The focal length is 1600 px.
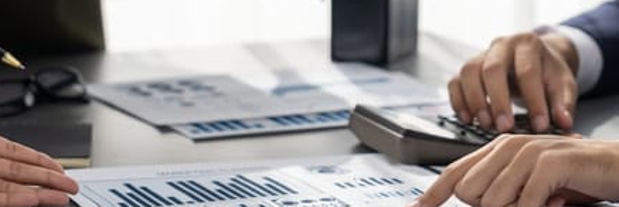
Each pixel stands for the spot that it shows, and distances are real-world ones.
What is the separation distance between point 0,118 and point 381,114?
0.44 metres

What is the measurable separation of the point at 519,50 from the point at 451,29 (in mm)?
2091

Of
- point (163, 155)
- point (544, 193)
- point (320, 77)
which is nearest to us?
point (544, 193)

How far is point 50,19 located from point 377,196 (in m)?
0.89

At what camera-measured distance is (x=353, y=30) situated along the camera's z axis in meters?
2.12

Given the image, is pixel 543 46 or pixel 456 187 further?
pixel 543 46

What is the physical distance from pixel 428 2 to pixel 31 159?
103 inches

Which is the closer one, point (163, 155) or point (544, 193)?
point (544, 193)

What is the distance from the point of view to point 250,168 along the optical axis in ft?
5.07

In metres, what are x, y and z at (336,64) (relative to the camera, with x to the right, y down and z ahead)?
(0.04, -0.05, 2.13)

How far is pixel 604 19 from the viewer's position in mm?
2030

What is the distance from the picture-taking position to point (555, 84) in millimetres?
1784

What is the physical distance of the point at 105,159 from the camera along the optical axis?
5.23ft

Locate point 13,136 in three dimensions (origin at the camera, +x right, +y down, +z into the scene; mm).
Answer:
(-304, 35, 1630)

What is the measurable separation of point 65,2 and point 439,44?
534mm

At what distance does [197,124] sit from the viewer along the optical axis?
1758 mm

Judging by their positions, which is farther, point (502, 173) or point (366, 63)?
point (366, 63)

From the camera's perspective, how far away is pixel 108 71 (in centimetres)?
208

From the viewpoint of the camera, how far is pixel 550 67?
181 cm

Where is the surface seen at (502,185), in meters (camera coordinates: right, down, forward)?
(0.16, 0.07, 1.37)

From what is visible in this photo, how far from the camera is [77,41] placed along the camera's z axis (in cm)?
223

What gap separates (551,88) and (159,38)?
193cm

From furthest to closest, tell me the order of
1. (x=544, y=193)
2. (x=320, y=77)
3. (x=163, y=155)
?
(x=320, y=77), (x=163, y=155), (x=544, y=193)
